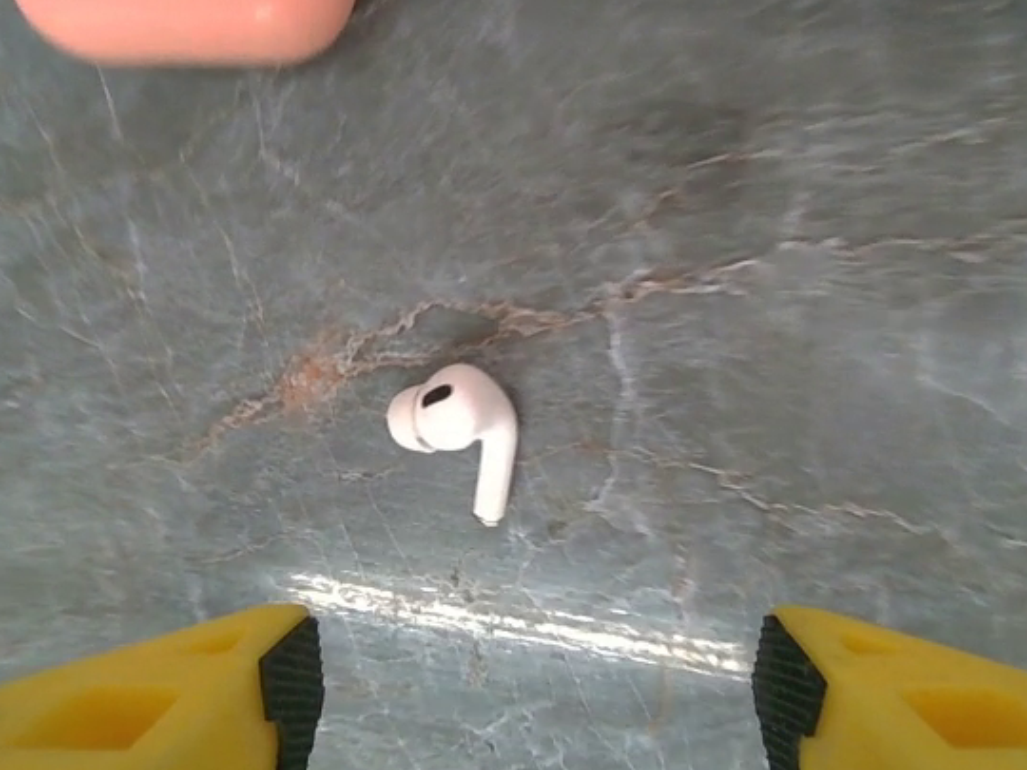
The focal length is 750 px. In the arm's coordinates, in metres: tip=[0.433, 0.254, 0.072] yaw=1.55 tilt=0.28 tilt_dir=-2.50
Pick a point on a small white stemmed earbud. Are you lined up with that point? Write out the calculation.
Small white stemmed earbud: pixel (453, 411)
Going straight down, the gripper lands at: (584, 476)
Offset right in the picture ≈ -0.021 m
Offset up in the picture ≈ 0.017 m
Picture right, in the arm's axes = (cos(yaw), sin(yaw)) = (cos(1.55), sin(1.55)) = (0.021, 1.000)
Picture up, in the arm's axes = (-sin(yaw), cos(yaw)) = (-1.000, 0.021)
Move = offset right * picture right + offset up * picture up = -0.021 * (0.021, 1.000) + 0.017 * (-1.000, 0.021) = (-0.017, -0.021) m
New position = tip + move = (0.433, 0.254) + (-0.017, -0.021) = (0.416, 0.233) m
Distance to move = sqrt((-0.017)^2 + (-0.021)^2) = 0.027 m
Lined up (within 0.02 m)? 0.027 >= 0.02, so no
